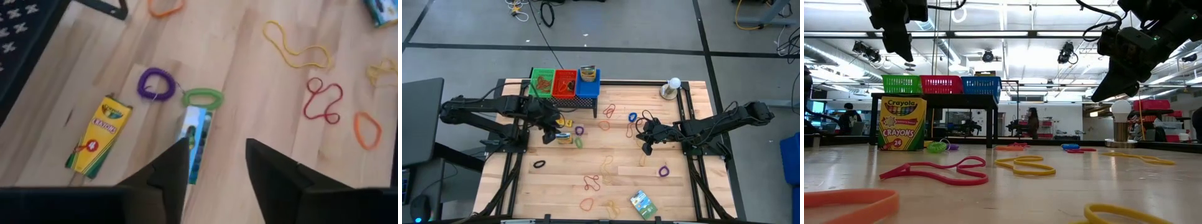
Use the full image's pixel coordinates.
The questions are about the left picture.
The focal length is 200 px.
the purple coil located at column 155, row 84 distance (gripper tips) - 20.4 centimetres
